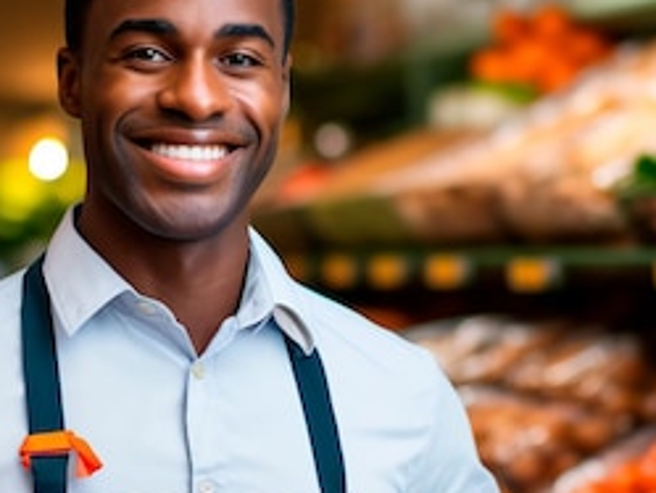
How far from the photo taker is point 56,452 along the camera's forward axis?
1.88 meters

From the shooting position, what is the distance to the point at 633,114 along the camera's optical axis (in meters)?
4.34

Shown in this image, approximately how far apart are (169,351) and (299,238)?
3161 mm

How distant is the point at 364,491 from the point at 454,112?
10.8 feet

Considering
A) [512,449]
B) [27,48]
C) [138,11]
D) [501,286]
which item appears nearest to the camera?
[138,11]

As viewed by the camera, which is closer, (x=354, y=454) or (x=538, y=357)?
(x=354, y=454)

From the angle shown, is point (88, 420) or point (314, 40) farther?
point (314, 40)

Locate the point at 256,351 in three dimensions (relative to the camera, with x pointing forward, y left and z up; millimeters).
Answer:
(2050, 72, -106)

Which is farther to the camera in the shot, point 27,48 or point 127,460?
point 27,48

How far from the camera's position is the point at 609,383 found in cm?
407

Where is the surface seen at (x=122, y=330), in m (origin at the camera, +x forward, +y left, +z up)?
(2.00, 0.20, -0.08)

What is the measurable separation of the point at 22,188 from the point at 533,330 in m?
2.17

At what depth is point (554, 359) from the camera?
4194mm

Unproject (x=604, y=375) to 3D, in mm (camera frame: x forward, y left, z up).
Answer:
(4091, -557, -260)

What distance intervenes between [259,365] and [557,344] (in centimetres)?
236

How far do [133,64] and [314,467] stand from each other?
0.43 meters

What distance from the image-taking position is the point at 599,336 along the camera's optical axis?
427cm

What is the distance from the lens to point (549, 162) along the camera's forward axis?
13.7ft

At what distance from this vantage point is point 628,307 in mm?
4436

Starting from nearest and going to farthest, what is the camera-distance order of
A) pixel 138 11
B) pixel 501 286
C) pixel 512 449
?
pixel 138 11 < pixel 512 449 < pixel 501 286

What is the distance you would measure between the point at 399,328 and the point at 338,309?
2.76 m

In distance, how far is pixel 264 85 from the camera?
1963 millimetres

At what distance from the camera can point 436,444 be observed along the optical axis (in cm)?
215
